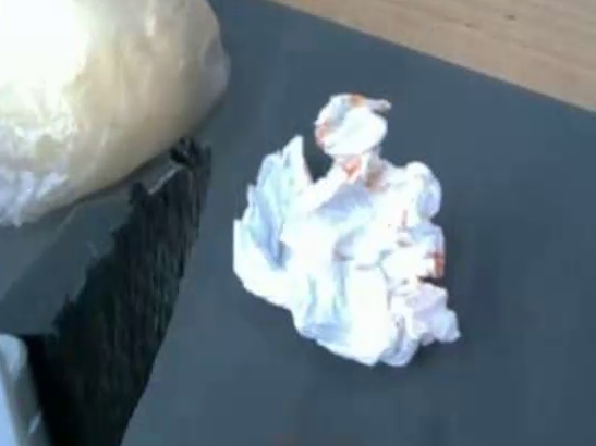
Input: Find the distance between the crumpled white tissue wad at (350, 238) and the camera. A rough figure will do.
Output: ~17 centimetres.
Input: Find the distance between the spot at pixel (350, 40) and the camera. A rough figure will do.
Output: ~24 centimetres.
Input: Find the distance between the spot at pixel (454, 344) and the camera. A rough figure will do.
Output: ~18 centimetres.
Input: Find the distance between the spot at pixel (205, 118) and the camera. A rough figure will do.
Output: ~22 centimetres.
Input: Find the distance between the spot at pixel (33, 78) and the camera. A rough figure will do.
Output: ~17 centimetres.
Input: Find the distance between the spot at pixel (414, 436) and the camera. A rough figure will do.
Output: ~17 centimetres.
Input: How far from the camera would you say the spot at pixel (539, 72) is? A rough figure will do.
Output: ~24 centimetres.
